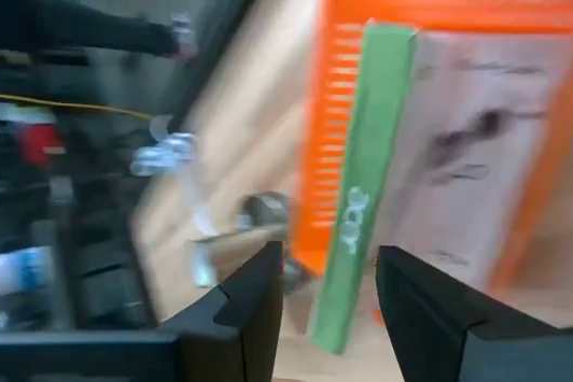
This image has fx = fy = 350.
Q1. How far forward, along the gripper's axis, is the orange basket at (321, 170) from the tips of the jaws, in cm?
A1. 9.8 cm

